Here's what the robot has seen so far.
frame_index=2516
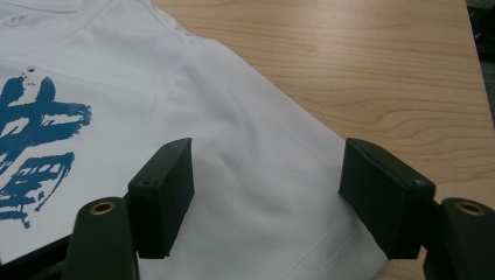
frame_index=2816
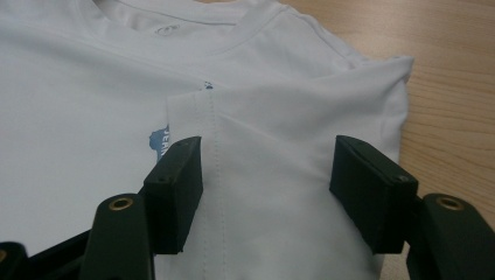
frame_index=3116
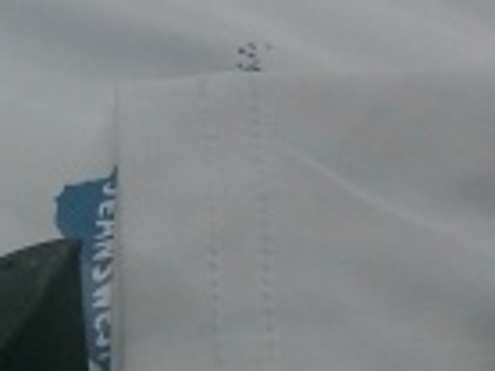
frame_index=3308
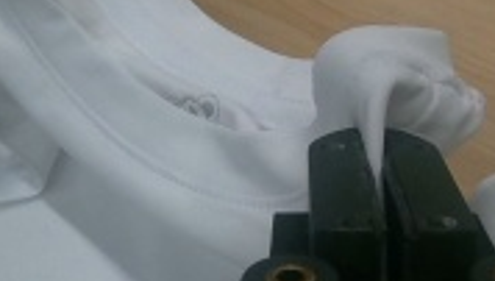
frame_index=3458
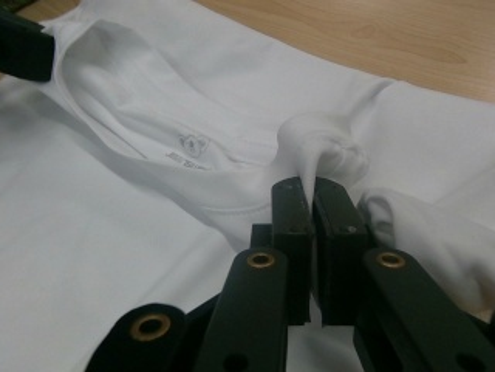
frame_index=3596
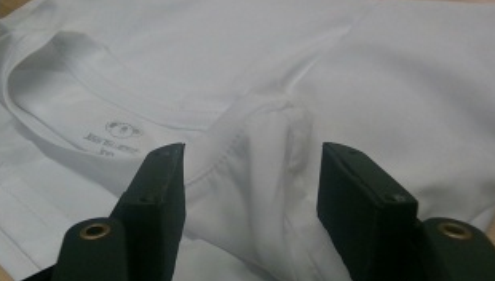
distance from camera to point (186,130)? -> The distance between the camera and point (186,130) comes out to 0.159 m.
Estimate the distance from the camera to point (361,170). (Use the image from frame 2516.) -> In camera coordinates, point (361,170) has a depth of 0.080 m.
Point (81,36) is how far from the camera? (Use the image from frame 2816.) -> The distance between the camera and point (81,36) comes out to 0.162 m.
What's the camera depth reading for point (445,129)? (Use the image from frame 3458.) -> The estimated depth of point (445,129) from the camera is 0.134 m.
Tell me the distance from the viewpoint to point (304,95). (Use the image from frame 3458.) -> Point (304,95) is at a depth of 0.172 m.
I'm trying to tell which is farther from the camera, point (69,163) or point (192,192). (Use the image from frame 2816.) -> From the camera's viewpoint, the farther of point (69,163) and point (192,192) is point (69,163).
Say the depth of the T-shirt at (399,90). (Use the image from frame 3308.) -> The T-shirt at (399,90) sits 0.102 m from the camera.
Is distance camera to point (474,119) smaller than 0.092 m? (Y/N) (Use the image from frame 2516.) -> N
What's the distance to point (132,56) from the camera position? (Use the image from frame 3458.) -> From the lens, point (132,56) is about 0.183 m away.
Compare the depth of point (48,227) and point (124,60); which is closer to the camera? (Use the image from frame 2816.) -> Out of point (48,227) and point (124,60), closest to the camera is point (48,227).
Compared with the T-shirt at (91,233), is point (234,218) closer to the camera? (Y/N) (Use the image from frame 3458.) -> Y
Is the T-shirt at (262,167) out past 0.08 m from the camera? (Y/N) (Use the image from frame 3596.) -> Y
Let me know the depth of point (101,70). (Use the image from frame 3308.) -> The distance between the camera and point (101,70) comes out to 0.170 m.
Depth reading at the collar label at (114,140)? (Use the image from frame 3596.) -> The distance between the camera and the collar label at (114,140) comes out to 0.160 m.
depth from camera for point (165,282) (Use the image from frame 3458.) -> Along the camera's viewing axis, point (165,282) is 0.116 m out.
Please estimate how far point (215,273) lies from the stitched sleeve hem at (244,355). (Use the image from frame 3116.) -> A straight line from point (215,273) to the stitched sleeve hem at (244,355) would be 0.011 m long.
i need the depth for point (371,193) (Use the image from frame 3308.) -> The photo places point (371,193) at a depth of 0.083 m.
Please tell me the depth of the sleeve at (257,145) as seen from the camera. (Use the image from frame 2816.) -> Relative to the camera, the sleeve at (257,145) sits at a depth of 0.099 m.
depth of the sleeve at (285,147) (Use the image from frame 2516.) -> The photo places the sleeve at (285,147) at a depth of 0.099 m.
